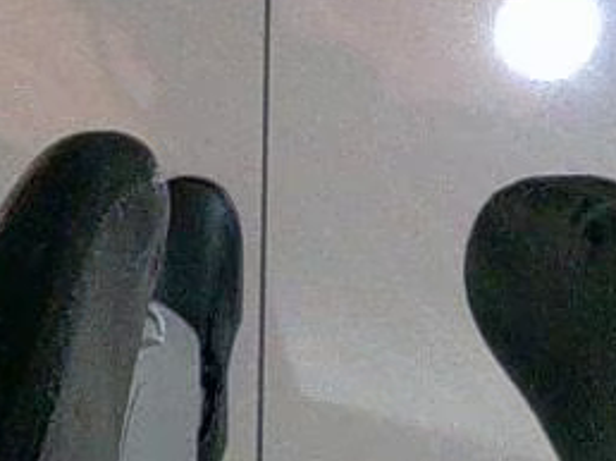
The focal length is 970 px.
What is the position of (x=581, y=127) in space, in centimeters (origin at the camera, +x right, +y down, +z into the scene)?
(18.2, -6.8, 64.7)

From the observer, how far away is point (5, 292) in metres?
0.07

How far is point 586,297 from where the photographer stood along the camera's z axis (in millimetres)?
82

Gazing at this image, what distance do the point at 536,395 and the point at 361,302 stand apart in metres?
0.55

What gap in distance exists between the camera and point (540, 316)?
9.1 cm

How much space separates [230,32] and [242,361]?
0.21 meters

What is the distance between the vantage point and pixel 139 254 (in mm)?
92

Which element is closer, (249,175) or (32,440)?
(32,440)

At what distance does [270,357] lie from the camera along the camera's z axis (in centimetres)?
64.5

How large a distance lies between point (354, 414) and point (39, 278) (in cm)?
59.8

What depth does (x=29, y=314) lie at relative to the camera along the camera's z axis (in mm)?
66

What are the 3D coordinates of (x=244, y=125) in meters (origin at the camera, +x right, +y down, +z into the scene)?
(-0.041, -0.068, 0.626)

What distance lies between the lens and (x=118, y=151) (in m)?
0.09

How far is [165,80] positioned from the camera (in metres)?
0.62

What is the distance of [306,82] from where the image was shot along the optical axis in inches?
24.67

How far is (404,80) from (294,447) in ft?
0.83

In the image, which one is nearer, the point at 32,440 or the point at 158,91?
the point at 32,440

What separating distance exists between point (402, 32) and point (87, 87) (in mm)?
208

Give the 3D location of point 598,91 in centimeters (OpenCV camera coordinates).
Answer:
(19.3, -9.2, 64.6)

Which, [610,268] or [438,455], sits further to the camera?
[438,455]

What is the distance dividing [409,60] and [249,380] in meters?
0.23
